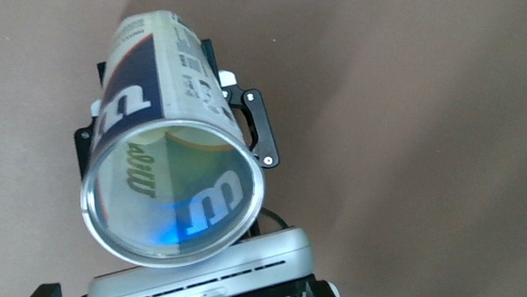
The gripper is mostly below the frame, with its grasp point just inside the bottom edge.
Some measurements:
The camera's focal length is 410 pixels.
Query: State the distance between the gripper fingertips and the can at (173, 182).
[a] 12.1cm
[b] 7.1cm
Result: [b] 7.1cm
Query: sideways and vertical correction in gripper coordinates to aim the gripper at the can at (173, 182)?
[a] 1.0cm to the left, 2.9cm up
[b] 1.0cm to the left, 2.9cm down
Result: [a] 1.0cm to the left, 2.9cm up
